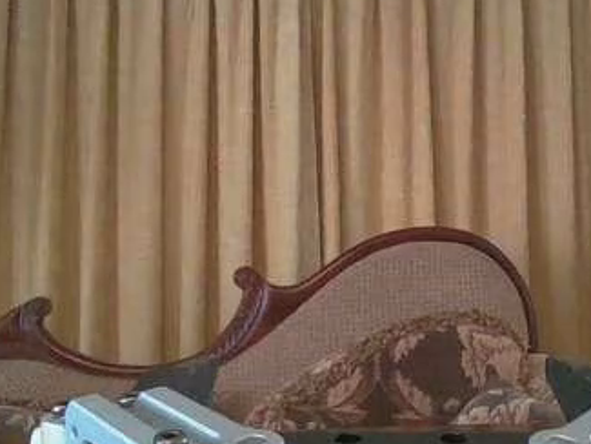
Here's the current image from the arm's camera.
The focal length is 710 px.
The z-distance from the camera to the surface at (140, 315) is 2.5 m.
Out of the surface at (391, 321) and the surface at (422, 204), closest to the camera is the surface at (391, 321).
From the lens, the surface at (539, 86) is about 2.6 m away.
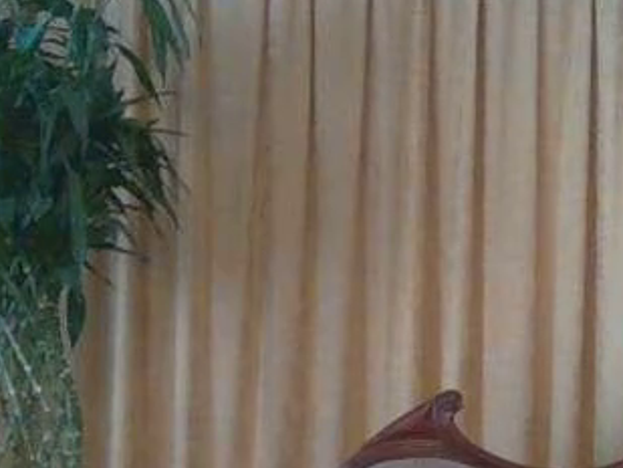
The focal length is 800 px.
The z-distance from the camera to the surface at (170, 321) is 2.6 m.
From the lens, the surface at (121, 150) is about 2.0 m away.
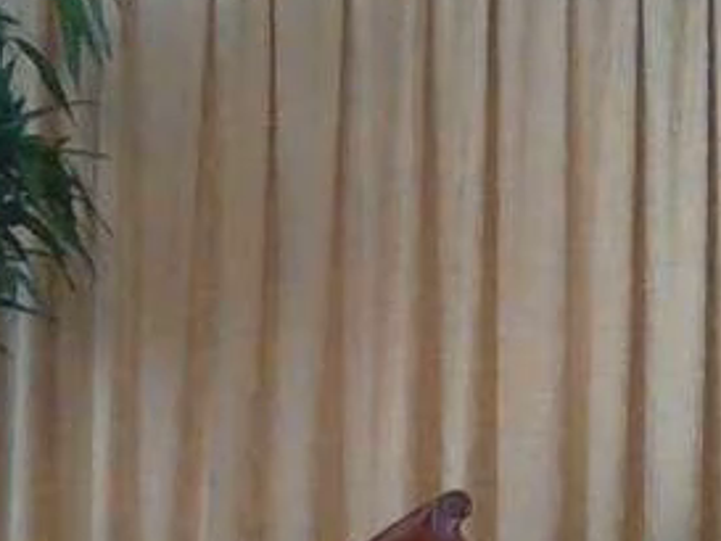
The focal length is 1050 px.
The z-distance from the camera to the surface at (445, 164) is 2.5 m.
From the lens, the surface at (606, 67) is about 2.5 m away.
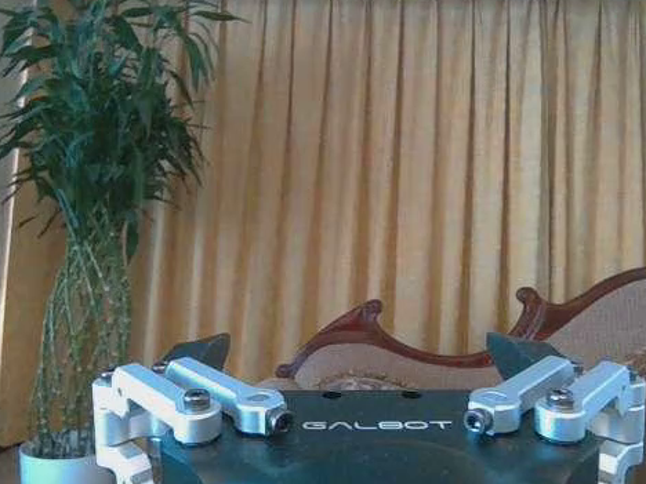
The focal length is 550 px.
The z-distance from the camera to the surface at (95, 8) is 1.9 m.
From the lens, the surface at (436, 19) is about 2.5 m away.
